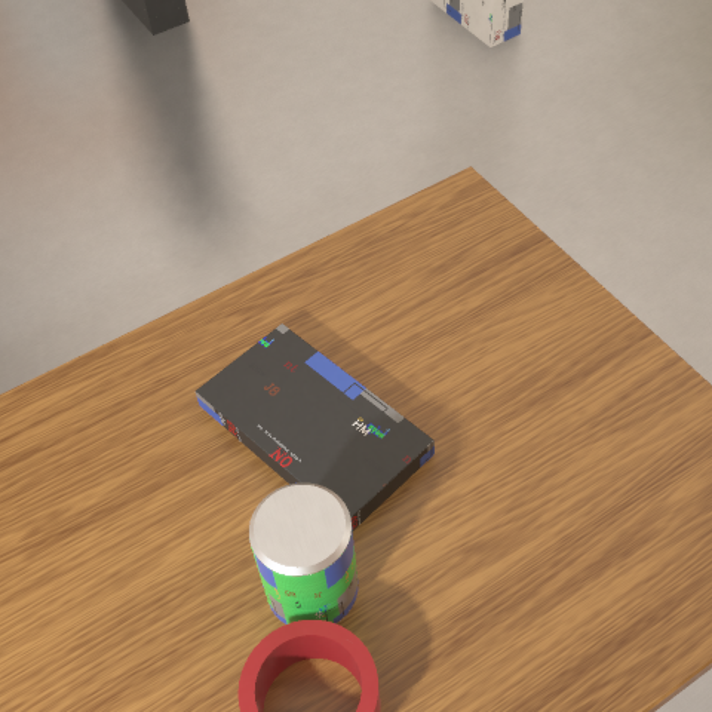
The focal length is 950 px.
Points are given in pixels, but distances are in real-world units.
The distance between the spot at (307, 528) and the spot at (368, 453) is 148mm.
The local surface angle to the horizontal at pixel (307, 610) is 90 degrees.
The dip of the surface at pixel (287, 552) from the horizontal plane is 0 degrees.
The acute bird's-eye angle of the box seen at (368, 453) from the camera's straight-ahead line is 42 degrees.
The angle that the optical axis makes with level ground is 52 degrees.
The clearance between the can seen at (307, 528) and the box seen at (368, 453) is 17mm.
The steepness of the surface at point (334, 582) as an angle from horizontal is 90 degrees.
